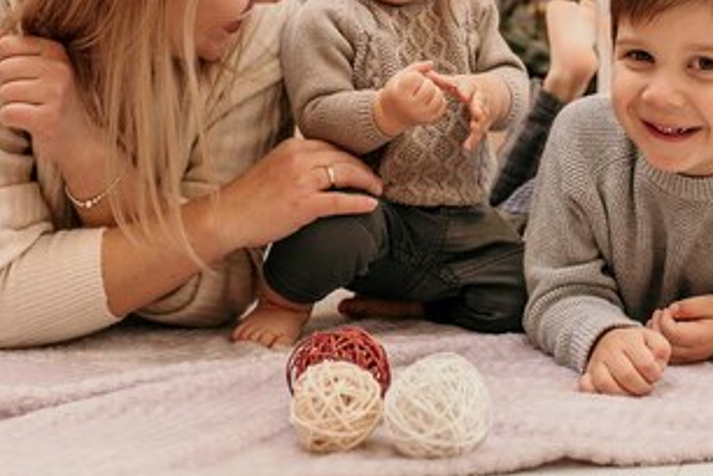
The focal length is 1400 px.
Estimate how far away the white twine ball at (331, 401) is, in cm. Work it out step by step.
Opposite edges: (289, 406), (384, 406)
Actual span: about 7.7 cm
Span in pixels = 384 - 289 = 95 px
Depth = focal length * actual span / span in pixels = 1400 * 7.7 / 95 = 113.5 cm
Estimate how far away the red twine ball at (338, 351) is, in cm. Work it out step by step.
Opposite edges: (287, 361), (390, 364)
Actual span: about 8.8 cm
Span in pixels = sqrt((390 - 287)^2 + (364 - 361)^2) = 103 px
Depth = focal length * actual span / span in pixels = 1400 * 8.8 / 103 = 119.6 cm
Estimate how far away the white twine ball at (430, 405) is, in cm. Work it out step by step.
Opposite edges: (383, 405), (492, 405)
Actual span: about 8.7 cm
Span in pixels = 492 - 383 = 109 px
Depth = focal length * actual span / span in pixels = 1400 * 8.7 / 109 = 111.7 cm
